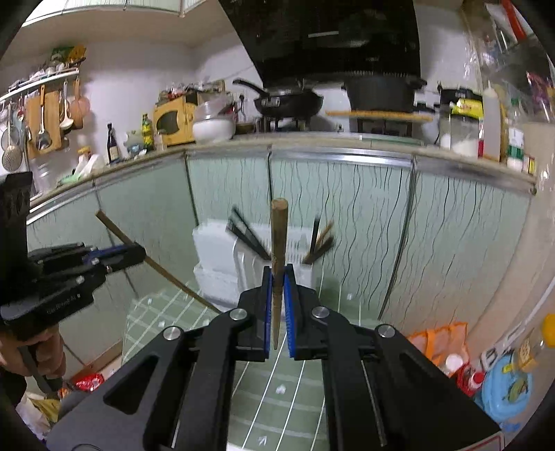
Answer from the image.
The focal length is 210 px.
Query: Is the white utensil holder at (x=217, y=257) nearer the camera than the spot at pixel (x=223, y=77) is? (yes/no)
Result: Yes
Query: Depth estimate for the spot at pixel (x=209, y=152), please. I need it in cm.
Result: Roughly 80.7 centimetres
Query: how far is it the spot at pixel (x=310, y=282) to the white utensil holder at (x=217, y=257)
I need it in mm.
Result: Roughly 184 millimetres
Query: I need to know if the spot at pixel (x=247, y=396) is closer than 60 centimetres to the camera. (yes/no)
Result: Yes
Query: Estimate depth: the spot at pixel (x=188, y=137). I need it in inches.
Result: Roughly 42.2 inches
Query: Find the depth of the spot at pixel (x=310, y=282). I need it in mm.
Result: Roughly 331 millimetres
